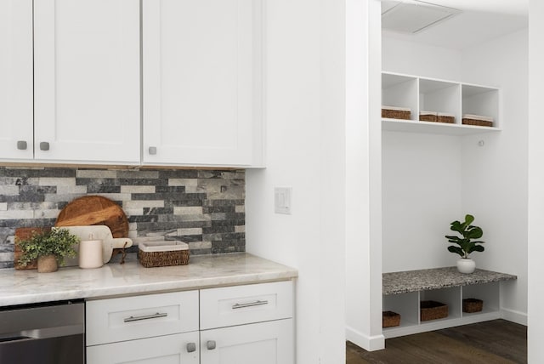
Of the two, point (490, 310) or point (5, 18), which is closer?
point (5, 18)

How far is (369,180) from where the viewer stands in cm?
338

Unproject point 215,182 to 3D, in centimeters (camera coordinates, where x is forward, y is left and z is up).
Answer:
(241, 31, 0)

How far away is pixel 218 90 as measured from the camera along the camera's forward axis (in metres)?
2.08

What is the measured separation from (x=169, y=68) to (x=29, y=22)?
0.58 metres

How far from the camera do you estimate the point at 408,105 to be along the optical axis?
384 centimetres

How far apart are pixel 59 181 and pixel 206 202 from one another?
74 centimetres

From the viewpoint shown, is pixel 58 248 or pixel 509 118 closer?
pixel 58 248

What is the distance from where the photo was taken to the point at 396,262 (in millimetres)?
4176

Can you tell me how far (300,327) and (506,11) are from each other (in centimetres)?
314

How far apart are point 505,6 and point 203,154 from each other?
282 centimetres

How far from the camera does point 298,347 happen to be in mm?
1930

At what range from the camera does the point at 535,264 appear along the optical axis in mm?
2590

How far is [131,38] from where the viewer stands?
1916 mm

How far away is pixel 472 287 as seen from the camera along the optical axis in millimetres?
4387

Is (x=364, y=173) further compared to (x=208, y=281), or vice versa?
(x=364, y=173)

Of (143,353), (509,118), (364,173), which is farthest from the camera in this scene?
(509,118)

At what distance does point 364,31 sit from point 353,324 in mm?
2351

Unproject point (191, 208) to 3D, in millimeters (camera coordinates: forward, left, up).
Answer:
(2348, 435, -145)

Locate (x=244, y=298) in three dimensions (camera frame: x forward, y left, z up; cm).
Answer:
(181, 12, -48)

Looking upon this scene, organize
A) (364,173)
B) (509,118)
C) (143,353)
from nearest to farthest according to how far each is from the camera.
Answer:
(143,353) → (364,173) → (509,118)

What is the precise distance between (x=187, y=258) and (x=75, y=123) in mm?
786

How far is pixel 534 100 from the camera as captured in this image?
102 inches
